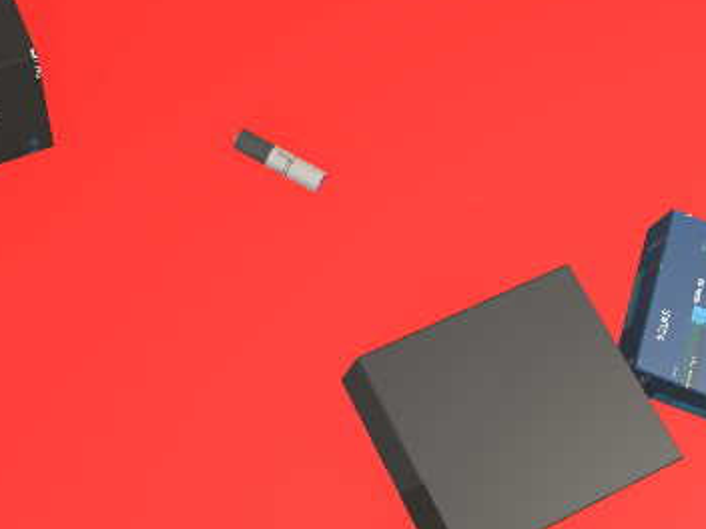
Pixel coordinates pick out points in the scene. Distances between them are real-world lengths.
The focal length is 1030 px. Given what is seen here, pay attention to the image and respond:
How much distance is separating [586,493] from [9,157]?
28.6cm

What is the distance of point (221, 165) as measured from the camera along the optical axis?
0.477 m

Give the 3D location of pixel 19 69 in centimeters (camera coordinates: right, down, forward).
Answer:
(-13.1, -7.7, 39.5)

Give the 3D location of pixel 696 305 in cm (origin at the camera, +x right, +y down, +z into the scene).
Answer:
(14.9, 1.8, 46.7)

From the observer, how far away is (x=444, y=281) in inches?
18.78

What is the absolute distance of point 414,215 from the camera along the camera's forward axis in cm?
48.6

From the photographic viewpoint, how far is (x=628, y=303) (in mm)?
489

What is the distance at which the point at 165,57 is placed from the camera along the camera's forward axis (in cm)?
49.1

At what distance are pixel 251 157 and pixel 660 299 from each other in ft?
0.630

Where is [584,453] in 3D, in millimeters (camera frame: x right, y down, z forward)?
(92, 76, 420)

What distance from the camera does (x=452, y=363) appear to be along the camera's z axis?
423mm

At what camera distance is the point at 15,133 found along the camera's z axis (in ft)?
1.434

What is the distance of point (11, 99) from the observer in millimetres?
412

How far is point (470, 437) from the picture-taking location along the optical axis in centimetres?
41.3
